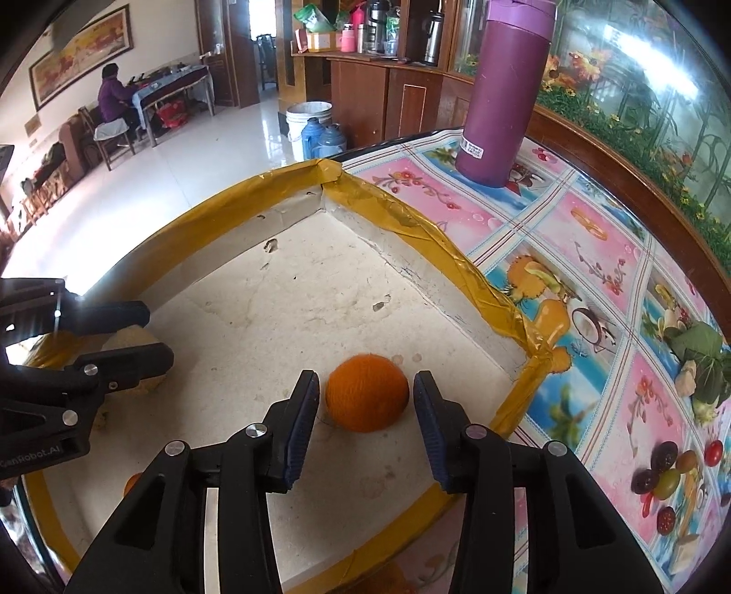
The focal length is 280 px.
Give the depth of pixel (354, 141) relative to the camera. Answer in a sentence.
That's 53.1 inches.
Find the distance between pixel (431, 518) and the camera. Answer in a sentence.
It's 2.8 inches away.
which one is more distant pixel (388, 221) or pixel (421, 171)
Tell me briefly.
Pixel (421, 171), I'd say.
What's the distance to pixel (199, 221) from the camera position? Tell me briefly.
Approximately 5.7 inches.
Please report the distance between the lens and pixel (439, 469). Tell me briefly.
Looks like 2.8 inches.
